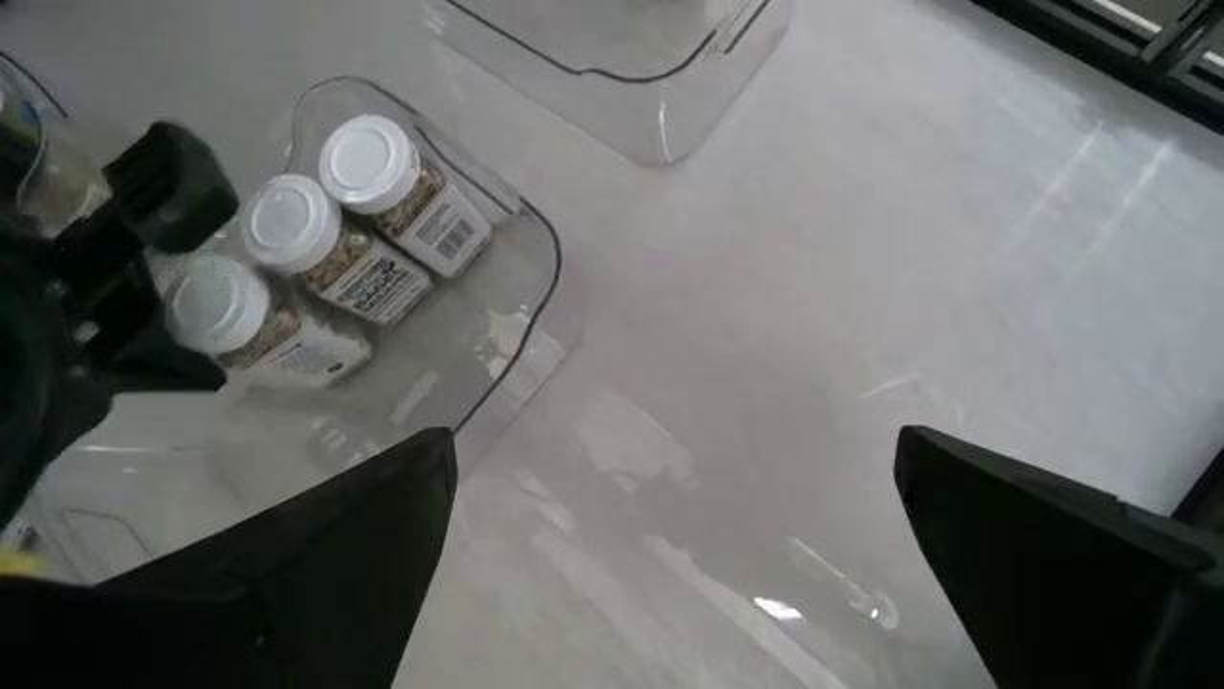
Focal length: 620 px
Query: Give me the width of the small spice jar located at x=240, y=318, please.
A: 47 mm B: 101 mm
Result: A
Query: how long the small spice jar located at x=240, y=318 is?
A: 104 mm B: 23 mm C: 49 mm
Result: A
Query: I want to know how far the white-lidded spice jar located at x=389, y=184 is from the small spice jar located at x=240, y=318.
A: 56 mm B: 92 mm C: 152 mm D: 34 mm
Result: B
Query: Quick one: depth of the small spice jar located at x=240, y=318?
A: 284 mm B: 1057 mm C: 147 mm D: 547 mm
Result: A
